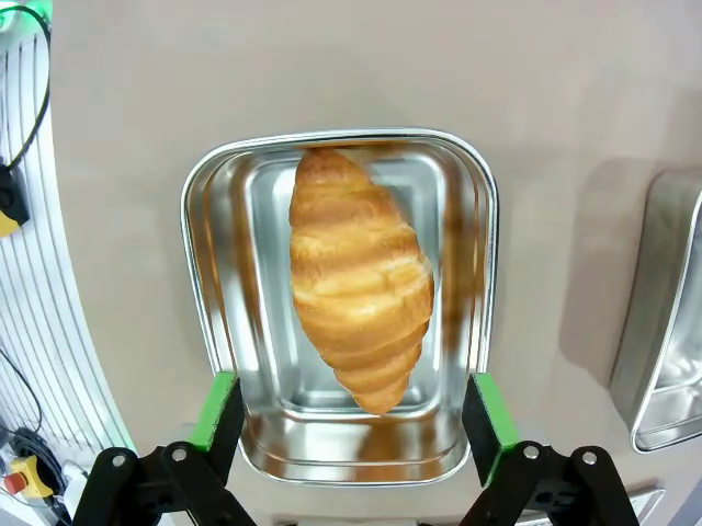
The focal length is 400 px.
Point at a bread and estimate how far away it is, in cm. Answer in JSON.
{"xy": [360, 294], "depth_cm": 17.0}
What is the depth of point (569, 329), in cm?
22.2
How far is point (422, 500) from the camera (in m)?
0.282
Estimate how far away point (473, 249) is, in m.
0.173
